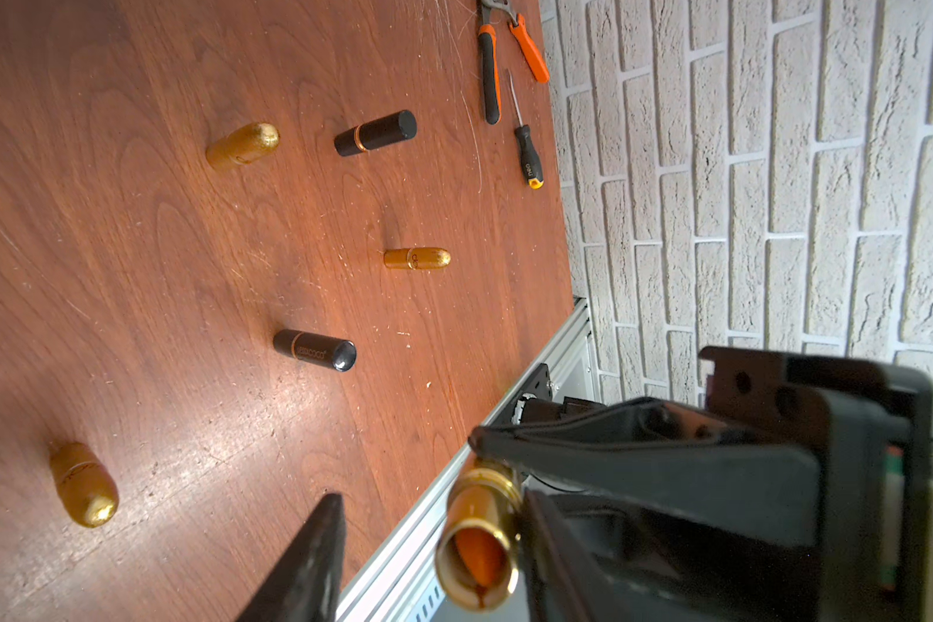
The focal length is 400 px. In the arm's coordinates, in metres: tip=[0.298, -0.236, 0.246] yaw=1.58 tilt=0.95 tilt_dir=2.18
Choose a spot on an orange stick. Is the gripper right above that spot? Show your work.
Orange stick: at (477, 555)
Where the gripper would land: (436, 503)
Error right in the image ≈ 0.002 m
Error up in the image ≈ -0.009 m
Image right, in the arm's axes = (cos(yaw), sin(yaw)) = (cos(1.58), sin(1.58)) = (-0.009, 1.000)
Image up, in the arm's axes = (-sin(yaw), cos(yaw)) = (-1.000, -0.009)
Move = error right * image right + error up * image up = 0.002 * (-0.009, 1.000) + (-0.009) * (-1.000, -0.009) = (0.009, 0.002) m
Goal = tip + move = (0.298, -0.236) + (0.009, 0.002) = (0.307, -0.234) m
Length of the move = sqrt(0.009^2 + 0.002^2) = 0.009 m
Lined up (within 0.02 m)? 0.009 < 0.02, so yes
